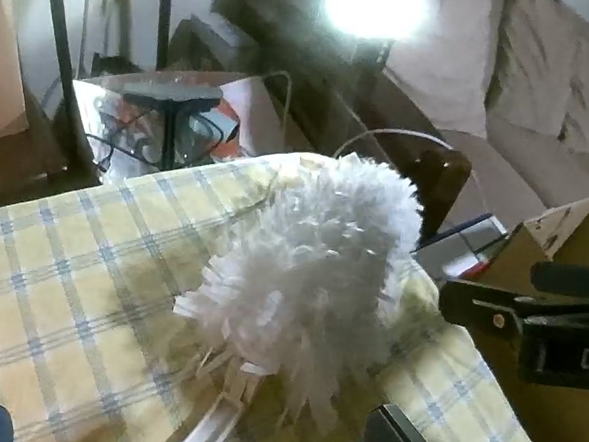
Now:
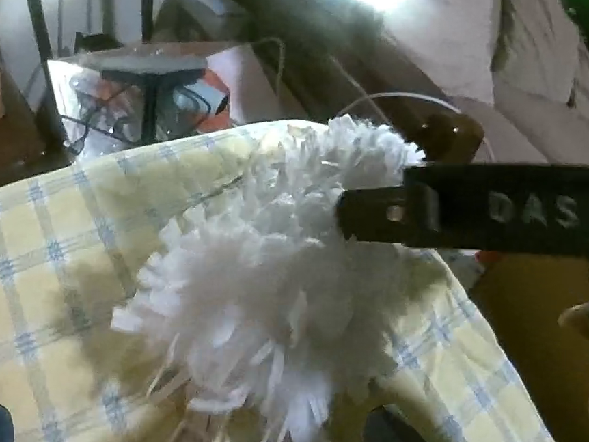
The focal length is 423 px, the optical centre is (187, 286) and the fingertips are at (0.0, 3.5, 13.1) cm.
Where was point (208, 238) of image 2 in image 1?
[252, 249]
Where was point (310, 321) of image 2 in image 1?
[329, 311]
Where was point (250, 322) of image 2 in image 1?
[285, 309]
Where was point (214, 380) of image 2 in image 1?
[258, 353]
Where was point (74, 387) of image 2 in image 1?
[128, 366]
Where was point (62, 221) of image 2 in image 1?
[111, 229]
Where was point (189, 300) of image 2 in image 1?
[237, 292]
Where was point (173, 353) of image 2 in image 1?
[226, 330]
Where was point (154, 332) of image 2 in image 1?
[208, 316]
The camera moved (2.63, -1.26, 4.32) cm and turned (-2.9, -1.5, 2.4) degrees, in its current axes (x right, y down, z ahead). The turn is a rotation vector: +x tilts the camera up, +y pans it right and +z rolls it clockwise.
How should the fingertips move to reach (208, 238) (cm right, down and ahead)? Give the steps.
Same point in image 1: (252, 249)
Lens distortion: small
Corrected for the turn = (252, 249) rotated by (2.9, 1.5, -2.4) degrees = (262, 224)
Disparity in x = 262 − 208 = 54 px
Pixels from centre = 262 − 187 = 75 px
Depth = (focal length × move right − pixels from centre × move ahead) / disparity = (423 × 2.63 − 75 × 4.32) / 54 = (1112.49 − 324) / 54 = 788.49 / 54 = 14.6 cm
Right of the camera = (x − centre x) × depth / focal length = (208 − 187) × 14.6 / 423 = 0.7 cm
Down from the camera = (y − centre y) × depth / focal length = (238 − 286) × 14.6 / 423 = -1.7 cm
Offset = (right, down, depth) − fingertips = (0.7, -1.7, 14.6) − (0.0, 3.5, 13.1) = (0.7, -5.2, 1.5) cm
Between the fingers? no
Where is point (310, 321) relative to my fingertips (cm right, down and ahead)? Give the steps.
Same point in image 1: (329, 311)
Lens distortion: small
Corrected for the turn = (329, 311) rotated by (2.9, 1.5, -2.4) degrees = (342, 283)
Disparity in y = 283 − 321 = -38 px
Pixels from centre = 283 − 286 = -3 px
Depth = (focal length × move down − pixels from centre × move ahead) / disparity = (423 × (-1.26) − (-3) × 4.32) / (-38) = (-532.98 − (-12.96)) / (-38) = -520.02 / (-38) = 13.7 cm
Right of the camera = (x − centre x) × depth / focal length = (310 − 187) × 13.7 / 423 = 4.0 cm
Down from the camera = (y − centre y) × depth / focal length = (321 − 286) × 13.7 / 423 = 1.1 cm
Offset = (right, down, depth) − fingertips = (4.0, 1.1, 13.7) − (0.0, 3.5, 13.1) = (4.0, -2.4, 0.6) cm
Between the fingers? no
